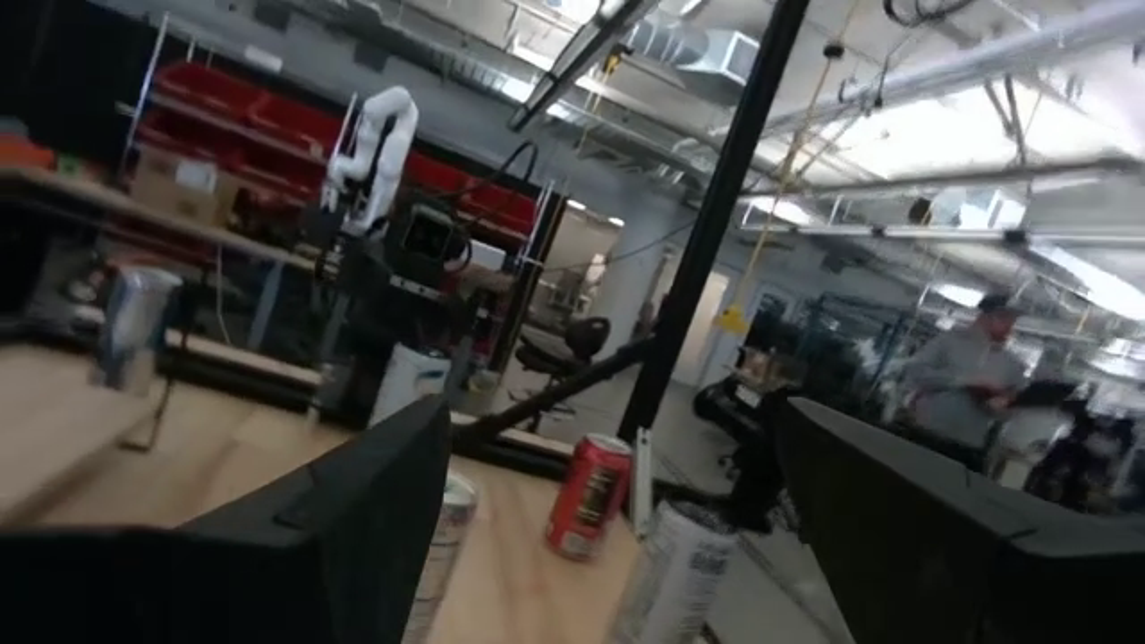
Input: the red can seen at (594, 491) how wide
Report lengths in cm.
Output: Approx. 6.1 cm.
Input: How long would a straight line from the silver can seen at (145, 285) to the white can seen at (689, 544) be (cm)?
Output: Approx. 55.0 cm.
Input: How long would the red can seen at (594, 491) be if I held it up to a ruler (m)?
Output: Approx. 0.133 m.
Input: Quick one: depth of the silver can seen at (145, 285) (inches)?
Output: Approx. 21.7 in.
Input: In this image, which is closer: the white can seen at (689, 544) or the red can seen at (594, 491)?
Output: The white can.
